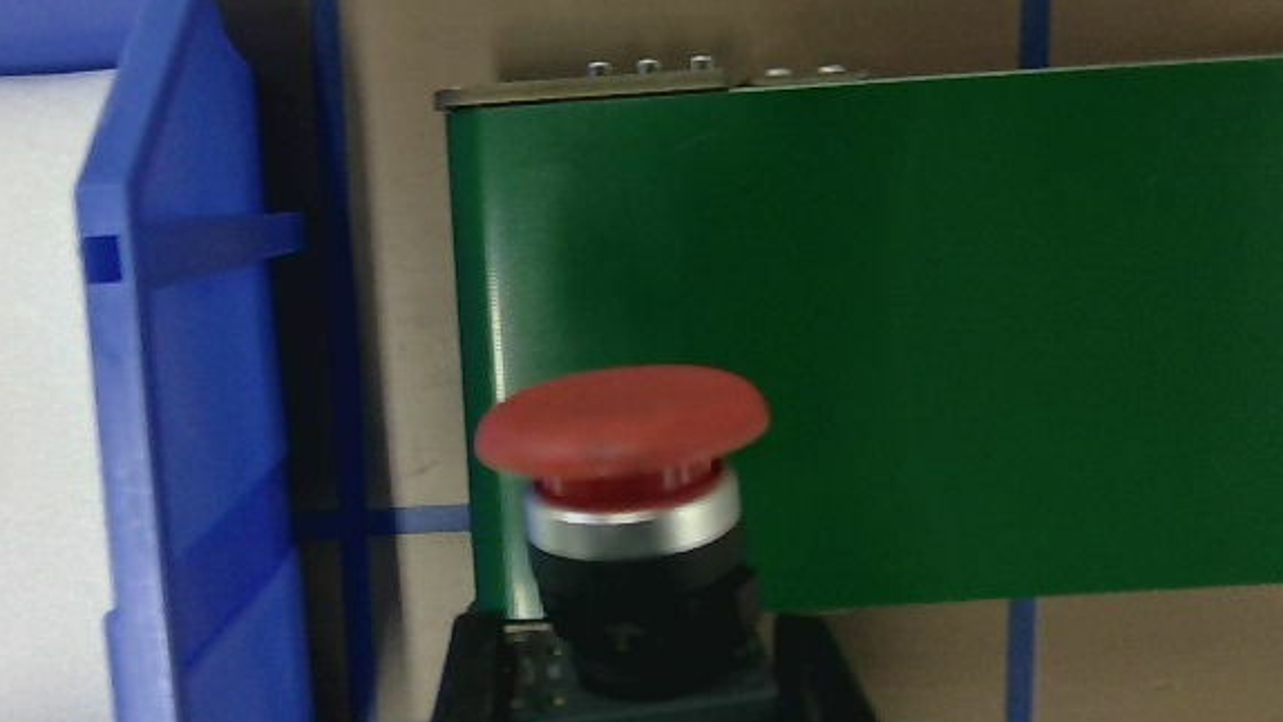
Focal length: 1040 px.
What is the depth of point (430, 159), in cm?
35.5
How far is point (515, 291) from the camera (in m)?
0.29
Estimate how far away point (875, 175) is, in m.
0.29
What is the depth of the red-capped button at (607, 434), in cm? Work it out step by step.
True size ≈ 4.3 cm
Edges: (477, 434), (758, 434)
Size in pixels = 758 - 477 = 281 px
Distance from the camera = focal length * true size / size in pixels = 1040 * 4.3 / 281 = 15.9 cm
